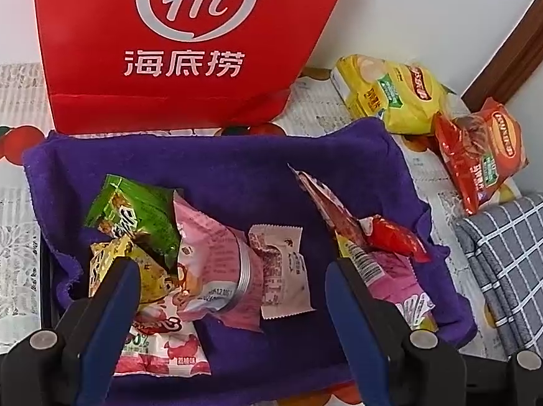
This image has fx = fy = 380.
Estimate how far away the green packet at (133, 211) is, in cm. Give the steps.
Physical size ≈ 6.3 cm
Edges: (99, 193), (179, 236)
Size in the image = √((179 − 99)² + (236 − 193)²) = 91 px
Distance = focal length × physical size / size in the image = 380 × 6.3 / 91 = 26.3 cm
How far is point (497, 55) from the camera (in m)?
0.55
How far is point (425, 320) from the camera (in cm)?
25.7
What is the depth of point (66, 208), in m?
0.27
